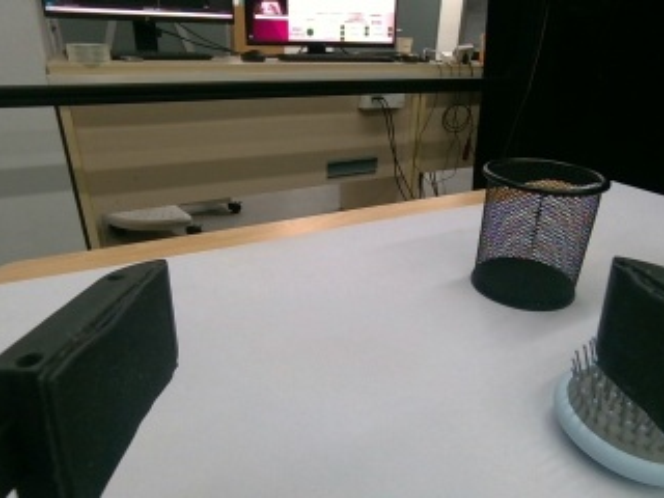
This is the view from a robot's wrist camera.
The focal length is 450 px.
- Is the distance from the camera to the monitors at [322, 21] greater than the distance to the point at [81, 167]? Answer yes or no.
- yes
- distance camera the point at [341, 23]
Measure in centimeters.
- 174.8 centimeters
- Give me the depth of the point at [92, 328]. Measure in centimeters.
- 6.6 centimeters
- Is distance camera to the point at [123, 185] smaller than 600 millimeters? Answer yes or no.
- no
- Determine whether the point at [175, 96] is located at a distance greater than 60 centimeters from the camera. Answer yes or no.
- yes
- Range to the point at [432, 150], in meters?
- 1.799 meters
